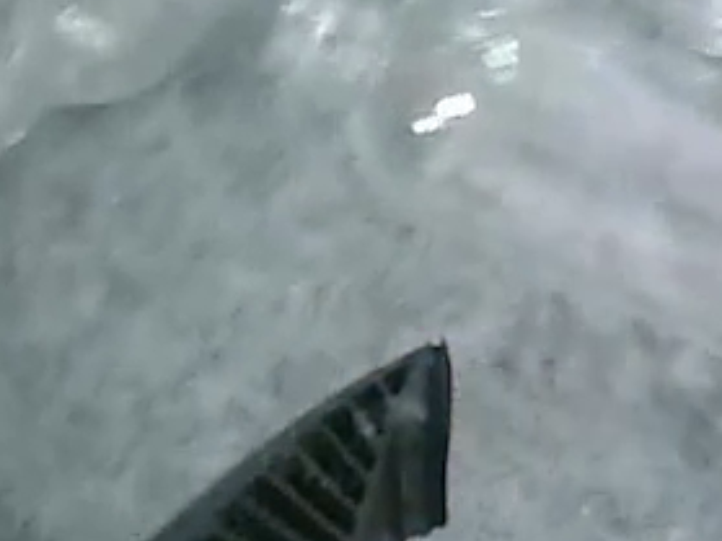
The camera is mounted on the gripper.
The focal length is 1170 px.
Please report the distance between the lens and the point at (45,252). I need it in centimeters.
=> 21.7 cm
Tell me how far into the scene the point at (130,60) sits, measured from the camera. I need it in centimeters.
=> 20.5 cm
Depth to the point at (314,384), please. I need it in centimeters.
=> 22.3 cm
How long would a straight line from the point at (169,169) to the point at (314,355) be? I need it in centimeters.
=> 4.3 cm
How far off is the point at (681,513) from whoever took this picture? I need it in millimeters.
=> 230 mm
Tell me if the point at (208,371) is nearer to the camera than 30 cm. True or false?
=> true
